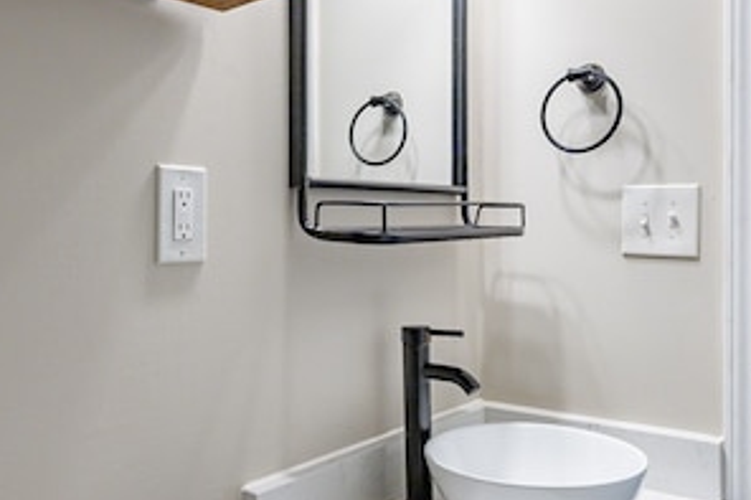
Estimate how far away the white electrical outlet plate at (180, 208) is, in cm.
91.5
